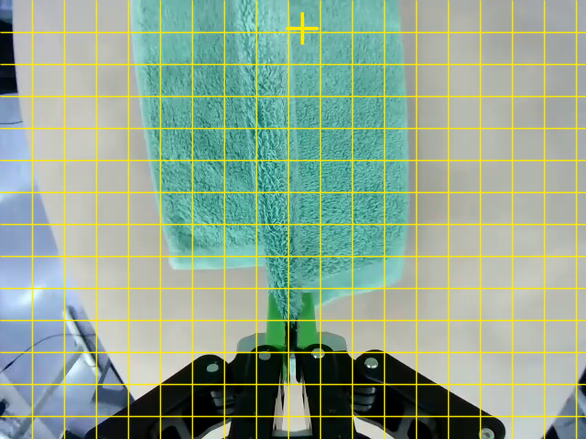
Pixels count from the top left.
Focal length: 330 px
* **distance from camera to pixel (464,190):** 8.6 inches
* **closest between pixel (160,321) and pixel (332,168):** pixel (332,168)
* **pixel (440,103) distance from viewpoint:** 7.8 inches
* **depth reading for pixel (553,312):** 10.0 inches
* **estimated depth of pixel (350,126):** 7.7 inches
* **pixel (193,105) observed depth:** 7.7 inches
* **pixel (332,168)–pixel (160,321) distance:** 8.4 inches
